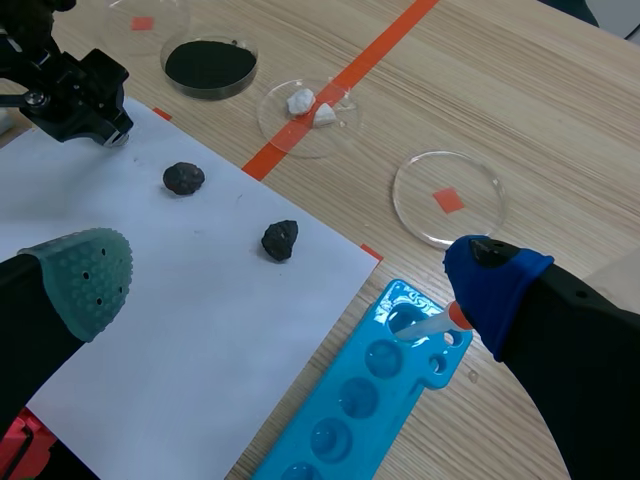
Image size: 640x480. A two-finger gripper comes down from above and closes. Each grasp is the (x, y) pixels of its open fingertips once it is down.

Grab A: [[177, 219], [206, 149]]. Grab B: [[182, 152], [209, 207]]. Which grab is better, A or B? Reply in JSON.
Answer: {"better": "A", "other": "blocked"}

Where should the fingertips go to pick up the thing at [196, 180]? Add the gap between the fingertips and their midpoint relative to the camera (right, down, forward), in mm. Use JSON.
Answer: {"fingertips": [[174, 202], [197, 161]], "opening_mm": 40, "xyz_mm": [-108, -44, 303]}

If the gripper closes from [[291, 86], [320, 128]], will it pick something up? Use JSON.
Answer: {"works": false, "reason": "blocked"}

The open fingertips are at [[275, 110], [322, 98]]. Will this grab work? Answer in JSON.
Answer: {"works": true}

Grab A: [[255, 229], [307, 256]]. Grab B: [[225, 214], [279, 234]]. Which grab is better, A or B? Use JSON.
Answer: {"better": "A", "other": "finger_hits_object"}

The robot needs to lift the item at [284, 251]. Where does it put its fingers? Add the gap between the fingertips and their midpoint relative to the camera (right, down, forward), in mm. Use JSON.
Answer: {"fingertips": [[253, 230], [308, 251]], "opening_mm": 43, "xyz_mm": [-33, 2, 287]}

